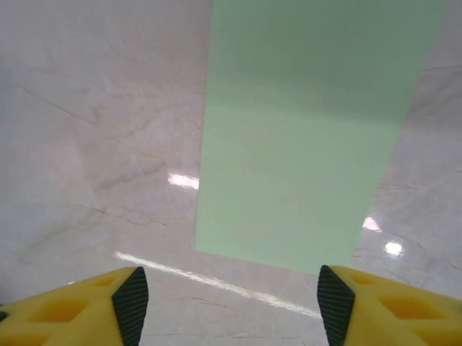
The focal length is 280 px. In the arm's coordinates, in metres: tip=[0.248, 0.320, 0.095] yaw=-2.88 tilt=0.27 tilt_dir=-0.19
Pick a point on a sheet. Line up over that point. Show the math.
Sheet: at (310, 130)
Spot straight below the gripper: (265, 185)
Offset right in the image ≈ 0.024 m
Offset up in the image ≈ 0.035 m
Image right, in the arm's axes = (cos(yaw), sin(yaw)) = (cos(-2.88), sin(-2.88)) = (-0.966, -0.259)
Image up, in the arm's axes = (-sin(yaw), cos(yaw)) = (0.259, -0.966)
Move = offset right * image right + offset up * image up = 0.024 * (-0.966, -0.259) + 0.035 * (0.259, -0.966) = (-0.014, -0.040) m
New position = tip + move = (0.248, 0.320) + (-0.014, -0.040) = (0.234, 0.280) m
Length of the move = sqrt((-0.014)^2 + (-0.040)^2) = 0.042 m
Lined up before the move (within 0.02 m)? 0.042 >= 0.02, so no
